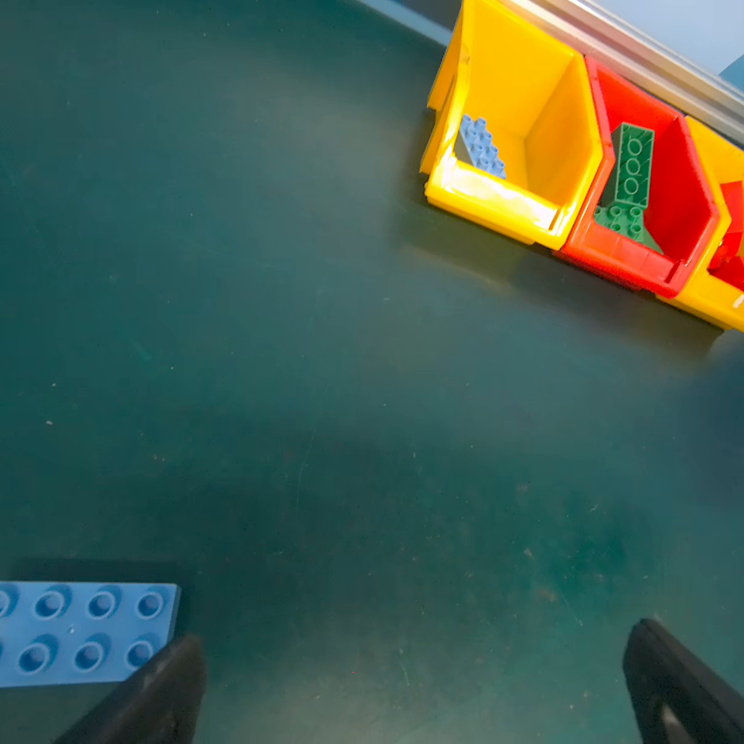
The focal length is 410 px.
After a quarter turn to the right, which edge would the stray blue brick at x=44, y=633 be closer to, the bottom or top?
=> top
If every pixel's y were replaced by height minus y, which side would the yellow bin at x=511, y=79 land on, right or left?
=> right
